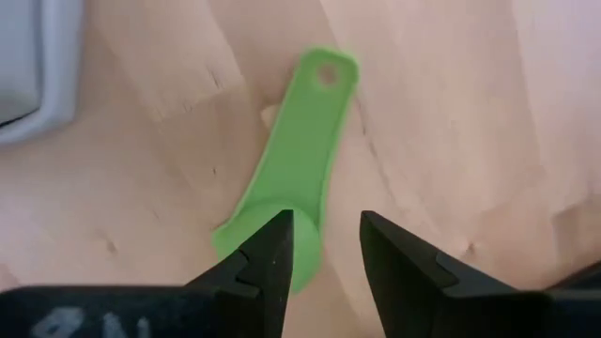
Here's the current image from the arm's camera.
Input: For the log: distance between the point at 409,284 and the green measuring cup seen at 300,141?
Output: 4in
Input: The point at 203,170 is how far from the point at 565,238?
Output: 9in
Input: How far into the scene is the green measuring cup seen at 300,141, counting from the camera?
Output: 6in
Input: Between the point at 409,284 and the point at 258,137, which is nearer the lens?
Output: the point at 409,284
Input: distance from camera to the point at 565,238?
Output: 8in
